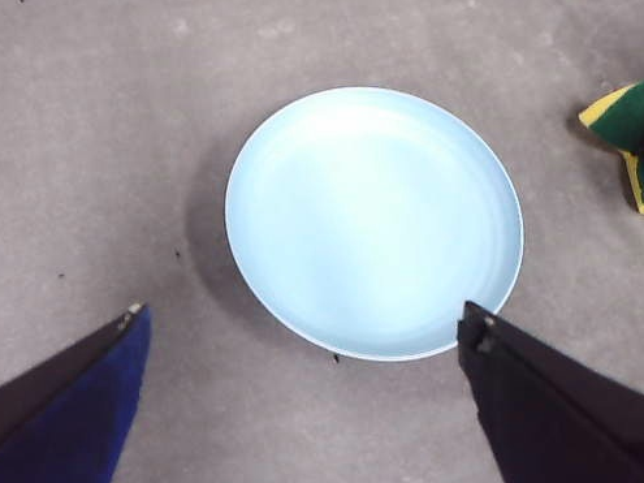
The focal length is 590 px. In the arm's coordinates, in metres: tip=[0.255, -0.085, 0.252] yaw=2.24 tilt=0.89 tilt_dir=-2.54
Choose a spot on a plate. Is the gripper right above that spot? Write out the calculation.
Plate: pixel (374, 223)
Spot straight below the gripper: (272, 463)
Gap right in the image ≈ 0.067 m
Gap up in the image ≈ 0.155 m
Image right, in the arm's axes = (cos(yaw), sin(yaw)) = (cos(2.24), sin(2.24)) = (-0.620, 0.784)
Image up, in the arm's axes = (-sin(yaw), cos(yaw)) = (-0.784, -0.620)
Move = gap right × image right + gap up × image up = 0.067 × (-0.620, 0.784) + 0.155 × (-0.784, -0.620) = (-0.163, -0.044) m
Target = tip + move = (0.255, -0.085) + (-0.163, -0.044) = (0.092, -0.129) m
Distance to move = √((-0.163)² + (-0.044)²) = 0.169 m
Lined up (within 0.02 m)? 0.169 ≥ 0.02, so no
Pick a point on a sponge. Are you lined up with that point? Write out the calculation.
Sponge: pixel (634, 139)
Spot straight below the gripper: (272, 463)
Gap right in the image ≈ 0.268 m
Gap up in the image ≈ 0.225 m
Image right, in the arm's axes = (cos(yaw), sin(yaw)) = (cos(2.24), sin(2.24)) = (-0.620, 0.784)
Image up, in the arm's axes = (-sin(yaw), cos(yaw)) = (-0.784, -0.620)
Move = gap right × image right + gap up × image up = 0.268 × (-0.620, 0.784) + 0.225 × (-0.784, -0.620) = (-0.343, 0.071) m
Target = tip + move = (0.255, -0.085) + (-0.343, 0.071) = (-0.088, -0.014) m
Distance to move = √((-0.343)² + 0.071²) = 0.350 m
Lined up (within 0.02 m)? 0.350 ≥ 0.02, so no
